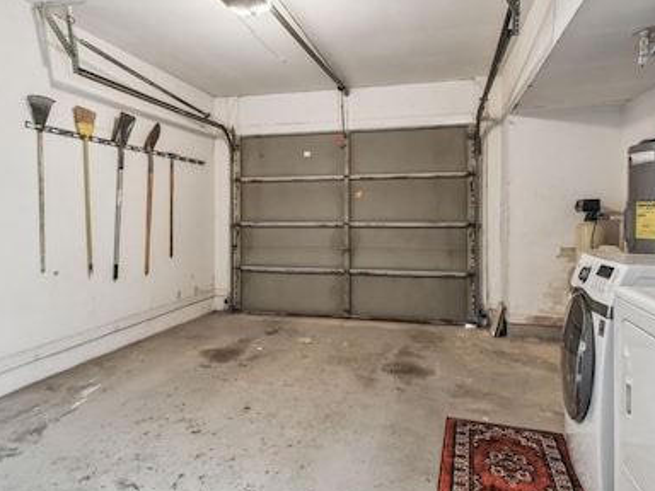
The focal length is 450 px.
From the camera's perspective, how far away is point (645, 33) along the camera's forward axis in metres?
2.25

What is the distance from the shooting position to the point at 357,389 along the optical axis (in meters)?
3.15

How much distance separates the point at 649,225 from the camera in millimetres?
2348

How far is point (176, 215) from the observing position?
4.84 meters

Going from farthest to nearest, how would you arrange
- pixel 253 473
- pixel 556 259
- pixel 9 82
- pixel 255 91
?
1. pixel 255 91
2. pixel 556 259
3. pixel 9 82
4. pixel 253 473

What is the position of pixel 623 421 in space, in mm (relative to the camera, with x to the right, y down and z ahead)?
(1036, 610, 1643)

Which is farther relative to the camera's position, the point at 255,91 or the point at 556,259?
the point at 255,91

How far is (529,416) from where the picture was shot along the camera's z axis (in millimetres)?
2737

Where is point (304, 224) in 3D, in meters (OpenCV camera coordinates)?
(-0.29, -0.28, 5.42)

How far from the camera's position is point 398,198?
5157 mm

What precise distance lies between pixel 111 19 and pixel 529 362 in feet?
14.0

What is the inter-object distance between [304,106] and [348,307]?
8.16 ft

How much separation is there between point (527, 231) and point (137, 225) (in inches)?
152

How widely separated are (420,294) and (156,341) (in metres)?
2.84

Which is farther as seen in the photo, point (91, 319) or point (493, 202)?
point (493, 202)

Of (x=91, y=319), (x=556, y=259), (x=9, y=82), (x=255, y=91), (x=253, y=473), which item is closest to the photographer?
(x=253, y=473)

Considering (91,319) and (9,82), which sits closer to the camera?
(9,82)

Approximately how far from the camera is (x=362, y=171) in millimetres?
5226

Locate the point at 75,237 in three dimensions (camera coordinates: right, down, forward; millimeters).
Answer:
(-2007, -73, 3515)

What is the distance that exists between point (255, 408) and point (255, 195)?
322cm

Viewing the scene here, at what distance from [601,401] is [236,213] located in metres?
4.54

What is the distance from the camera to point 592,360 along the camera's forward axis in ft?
6.04

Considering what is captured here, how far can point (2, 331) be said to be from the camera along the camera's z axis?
2948 millimetres
